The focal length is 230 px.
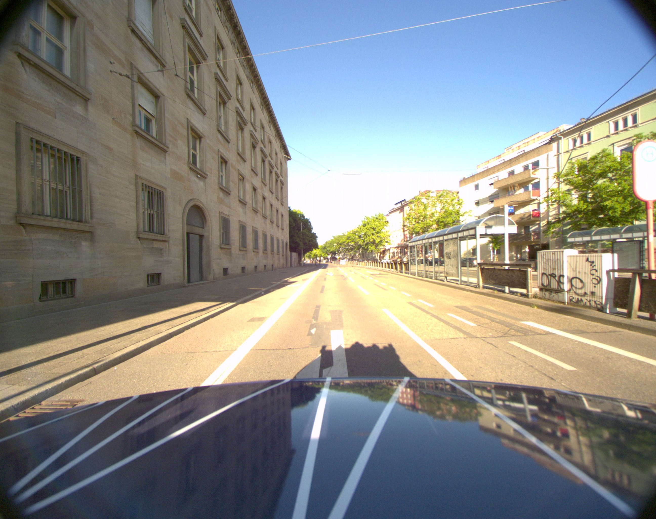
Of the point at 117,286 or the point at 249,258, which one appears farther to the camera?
the point at 249,258

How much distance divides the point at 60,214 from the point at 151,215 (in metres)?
3.32

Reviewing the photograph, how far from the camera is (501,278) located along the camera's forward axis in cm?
821

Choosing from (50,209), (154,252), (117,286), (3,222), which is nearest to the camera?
(3,222)

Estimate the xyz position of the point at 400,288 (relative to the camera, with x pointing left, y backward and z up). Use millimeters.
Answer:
(-3780, -12294, -1374)

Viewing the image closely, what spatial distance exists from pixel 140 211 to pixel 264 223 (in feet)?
56.2

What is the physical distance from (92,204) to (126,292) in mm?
3091

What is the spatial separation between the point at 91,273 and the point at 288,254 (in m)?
33.8

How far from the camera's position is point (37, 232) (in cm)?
584

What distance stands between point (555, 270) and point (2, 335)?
13.3m

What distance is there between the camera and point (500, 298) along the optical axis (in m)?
7.94

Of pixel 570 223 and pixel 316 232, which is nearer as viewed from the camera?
pixel 570 223

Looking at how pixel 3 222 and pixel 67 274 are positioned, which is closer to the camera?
pixel 3 222

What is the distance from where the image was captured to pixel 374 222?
214 ft

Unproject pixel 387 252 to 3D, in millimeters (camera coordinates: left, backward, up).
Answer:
(-18241, -72528, 3090)

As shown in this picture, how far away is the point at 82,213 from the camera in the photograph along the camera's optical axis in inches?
272

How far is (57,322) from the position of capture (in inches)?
229

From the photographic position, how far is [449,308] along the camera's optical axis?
7223 mm

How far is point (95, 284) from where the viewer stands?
729cm

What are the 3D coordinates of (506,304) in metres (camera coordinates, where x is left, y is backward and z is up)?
(-5.63, -7.30, -1.36)

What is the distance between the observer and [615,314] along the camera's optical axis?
5160mm

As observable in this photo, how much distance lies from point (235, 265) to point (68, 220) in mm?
11434

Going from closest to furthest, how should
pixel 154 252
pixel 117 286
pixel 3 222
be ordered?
pixel 3 222 < pixel 117 286 < pixel 154 252
